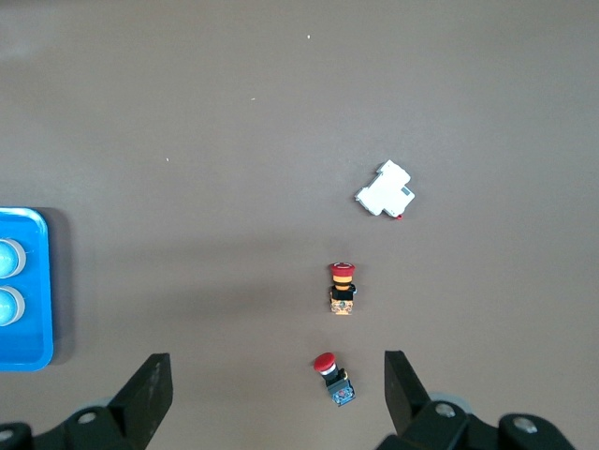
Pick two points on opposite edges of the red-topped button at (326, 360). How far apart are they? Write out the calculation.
Real span ≈ 3.8 cm
Edge pixels: (313, 367), (334, 357)
Span in pixels = √((334 − 313)² + (367 − 357)²) = 23 px
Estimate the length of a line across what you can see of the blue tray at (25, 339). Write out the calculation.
Real span ≈ 26.3 cm
Edge pixels: (26, 208), (26, 370)
Span in pixels = 370 − 208 = 162 px
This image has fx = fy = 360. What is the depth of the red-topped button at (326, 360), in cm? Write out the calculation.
Distance from the camera = focal length × real span / span in pixels = 360 × 3.8 / 23 = 59.5 cm
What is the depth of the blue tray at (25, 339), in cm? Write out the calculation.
Distance from the camera = focal length × real span / span in pixels = 360 × 26.3 / 162 = 58.4 cm
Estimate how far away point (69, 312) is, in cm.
60.2
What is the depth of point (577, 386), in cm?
59.7
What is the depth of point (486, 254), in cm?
58.2
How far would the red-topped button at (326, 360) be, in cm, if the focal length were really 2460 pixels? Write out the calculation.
Distance from the camera = focal length × real span / span in pixels = 2460 × 3.8 / 23 = 406.4 cm
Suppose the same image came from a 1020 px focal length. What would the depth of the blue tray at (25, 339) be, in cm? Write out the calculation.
Distance from the camera = focal length × real span / span in pixels = 1020 × 26.3 / 162 = 165.6 cm
